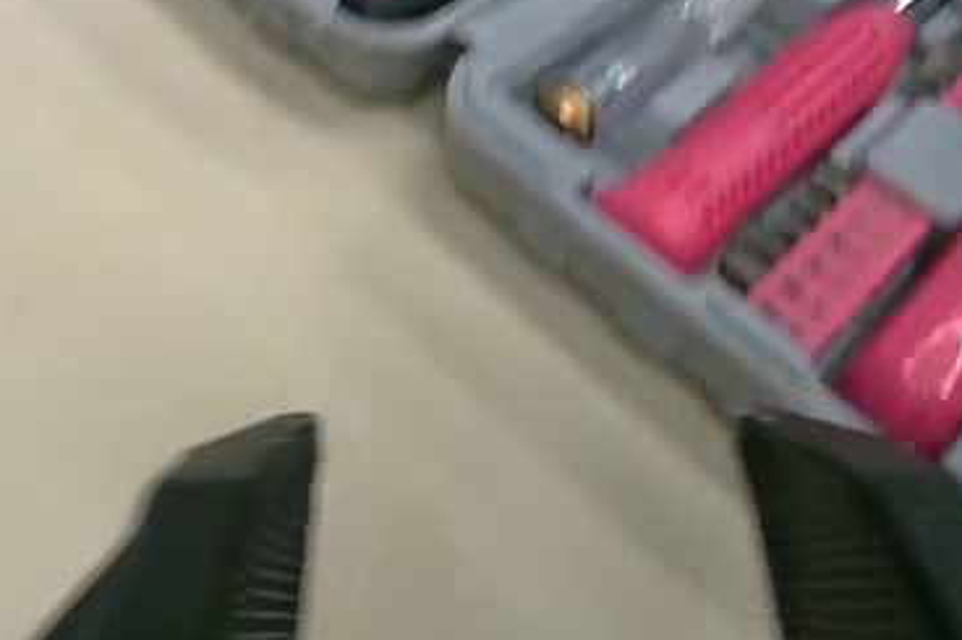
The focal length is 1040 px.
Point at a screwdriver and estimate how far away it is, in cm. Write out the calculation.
Location: (829, 77)
Edges: (786, 49), (848, 129)
Size in pixels = √((848 - 786)² + (129 - 49)²) = 101 px
True size ≈ 2.2 cm
Depth = focal length · true size / size in pixels = 1040 · 2.2 / 101 = 22.7 cm
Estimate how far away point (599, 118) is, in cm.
20.2
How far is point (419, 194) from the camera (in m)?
0.201
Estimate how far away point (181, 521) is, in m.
0.074
